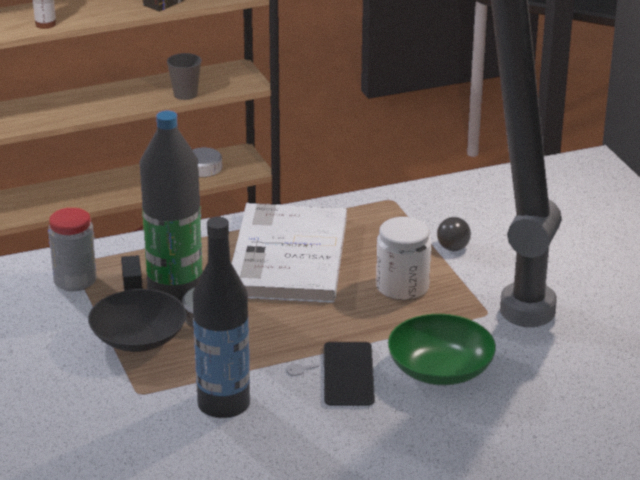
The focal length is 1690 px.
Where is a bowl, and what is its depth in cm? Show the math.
Location: (137, 319)
Opposite edges: (88, 320), (184, 320)
Size in pixels = 184 - 88 = 96 px
Physical size ~ 14.3 cm
Distance = focal length * physical size / size in pixels = 1690 * 14.3 / 96 = 251.7 cm
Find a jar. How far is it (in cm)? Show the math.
Location: (72, 249)
Opposite edges: (68, 207), (76, 290)
Size in pixels = sqrt((76 - 68)**2 + (290 - 207)**2) = 83 px
Physical size ~ 13.0 cm
Distance = focal length * physical size / size in pixels = 1690 * 13.0 / 83 = 264.7 cm
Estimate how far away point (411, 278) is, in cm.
260.7
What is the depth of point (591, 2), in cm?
411.6
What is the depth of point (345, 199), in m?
2.895
